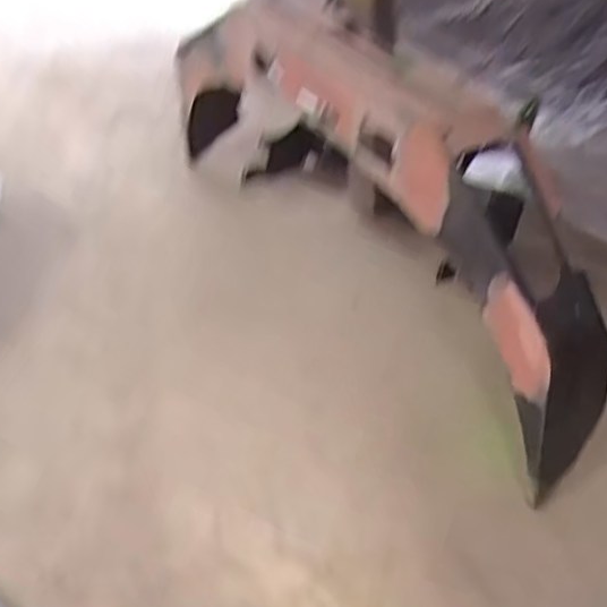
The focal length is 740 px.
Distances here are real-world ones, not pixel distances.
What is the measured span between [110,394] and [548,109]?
1448 millimetres

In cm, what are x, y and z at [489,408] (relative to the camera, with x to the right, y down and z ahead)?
(43.2, 24.1, 166.7)

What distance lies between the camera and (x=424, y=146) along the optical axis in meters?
1.46

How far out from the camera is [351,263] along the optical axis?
6.379 ft

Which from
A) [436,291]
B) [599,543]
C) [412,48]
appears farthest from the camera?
[412,48]

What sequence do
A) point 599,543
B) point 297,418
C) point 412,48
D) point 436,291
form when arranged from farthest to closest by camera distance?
1. point 412,48
2. point 436,291
3. point 297,418
4. point 599,543

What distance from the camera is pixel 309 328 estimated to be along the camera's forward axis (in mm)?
1793

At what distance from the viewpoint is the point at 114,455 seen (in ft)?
5.17

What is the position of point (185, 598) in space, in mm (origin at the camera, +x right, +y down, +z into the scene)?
(-224, 554, 1368)

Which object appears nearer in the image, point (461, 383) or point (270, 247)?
point (461, 383)

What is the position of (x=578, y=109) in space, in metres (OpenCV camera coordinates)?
(0.791, -0.559, 2.136)

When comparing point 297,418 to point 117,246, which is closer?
point 297,418

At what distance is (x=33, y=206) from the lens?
2.20 meters

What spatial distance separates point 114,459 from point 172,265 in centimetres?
52.6

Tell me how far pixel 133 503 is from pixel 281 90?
1020 millimetres

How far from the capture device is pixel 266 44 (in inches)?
70.65

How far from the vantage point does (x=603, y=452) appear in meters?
1.52

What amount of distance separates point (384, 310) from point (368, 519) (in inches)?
22.06

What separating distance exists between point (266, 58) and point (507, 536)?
1219mm

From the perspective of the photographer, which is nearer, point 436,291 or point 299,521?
point 299,521

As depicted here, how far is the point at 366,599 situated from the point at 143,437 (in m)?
0.58

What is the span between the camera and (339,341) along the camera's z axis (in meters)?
1.78

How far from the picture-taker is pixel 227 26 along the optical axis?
1.86 metres
